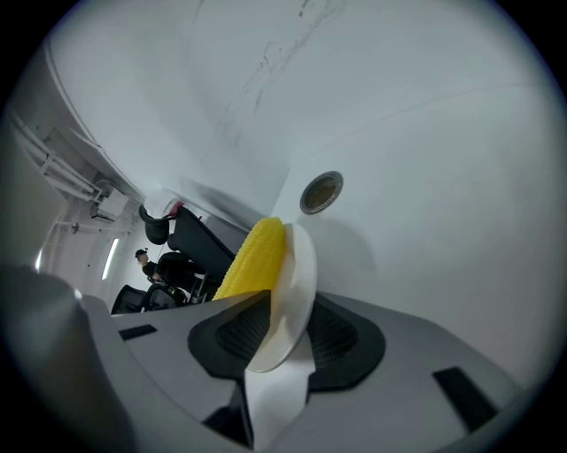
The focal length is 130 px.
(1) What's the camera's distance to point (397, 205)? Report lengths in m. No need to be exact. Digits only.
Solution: 0.09
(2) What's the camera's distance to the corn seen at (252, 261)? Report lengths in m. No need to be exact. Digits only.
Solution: 0.12
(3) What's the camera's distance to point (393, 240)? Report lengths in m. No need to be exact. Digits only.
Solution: 0.08
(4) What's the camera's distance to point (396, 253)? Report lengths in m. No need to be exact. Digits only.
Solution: 0.08
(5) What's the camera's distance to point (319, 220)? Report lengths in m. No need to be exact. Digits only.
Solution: 0.15
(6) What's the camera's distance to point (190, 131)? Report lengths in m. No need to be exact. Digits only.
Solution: 0.27
